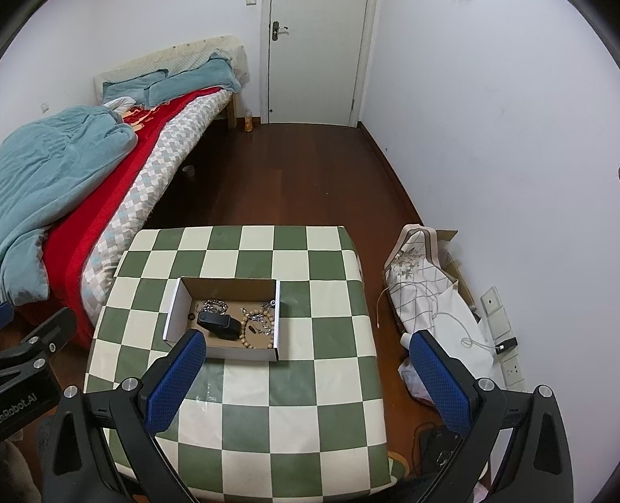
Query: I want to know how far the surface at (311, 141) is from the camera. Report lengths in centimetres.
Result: 191.6 cm from the camera.
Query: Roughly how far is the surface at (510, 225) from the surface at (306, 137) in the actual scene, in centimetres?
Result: approx 176.8 cm
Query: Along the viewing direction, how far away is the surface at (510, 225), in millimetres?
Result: It's about 606 mm away.
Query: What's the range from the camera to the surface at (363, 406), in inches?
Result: That's 13.2 in.
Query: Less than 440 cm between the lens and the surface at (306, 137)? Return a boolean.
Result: true
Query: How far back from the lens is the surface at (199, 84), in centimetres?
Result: The surface at (199, 84) sits about 138.6 cm away.
